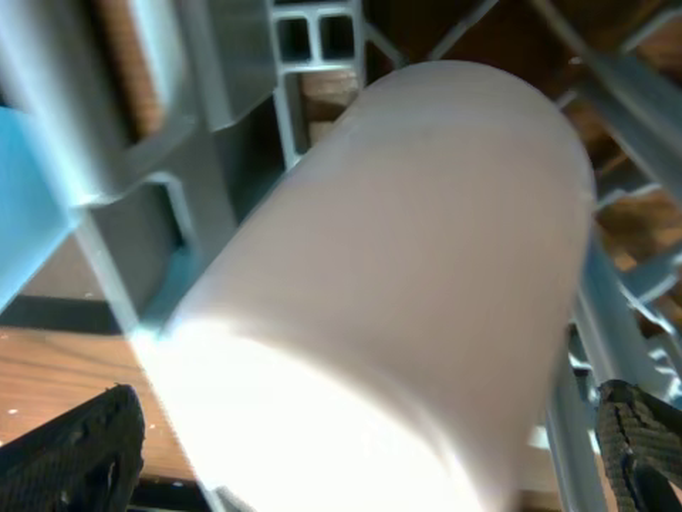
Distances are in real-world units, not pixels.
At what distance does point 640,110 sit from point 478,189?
0.049 metres

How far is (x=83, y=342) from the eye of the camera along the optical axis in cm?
27.9

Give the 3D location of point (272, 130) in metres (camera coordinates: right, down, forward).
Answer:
(-0.023, -0.042, 0.156)

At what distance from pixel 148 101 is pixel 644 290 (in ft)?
0.647

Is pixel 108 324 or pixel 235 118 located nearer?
pixel 235 118

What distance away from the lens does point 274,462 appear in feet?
0.237

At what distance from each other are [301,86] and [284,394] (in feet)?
0.406

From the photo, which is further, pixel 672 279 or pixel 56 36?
pixel 672 279

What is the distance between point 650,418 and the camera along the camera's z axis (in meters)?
0.077

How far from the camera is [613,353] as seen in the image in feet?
0.358

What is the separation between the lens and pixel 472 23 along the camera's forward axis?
0.128m

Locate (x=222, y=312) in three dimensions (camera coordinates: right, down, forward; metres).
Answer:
(-0.016, 0.008, 0.063)

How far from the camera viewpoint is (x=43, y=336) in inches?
11.14

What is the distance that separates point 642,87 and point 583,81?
0.106 ft

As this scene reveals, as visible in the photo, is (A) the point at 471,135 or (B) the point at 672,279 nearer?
(A) the point at 471,135

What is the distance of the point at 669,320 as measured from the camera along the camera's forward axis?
17.8 cm

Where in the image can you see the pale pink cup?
(392, 256)

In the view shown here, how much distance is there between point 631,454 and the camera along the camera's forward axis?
0.271 feet
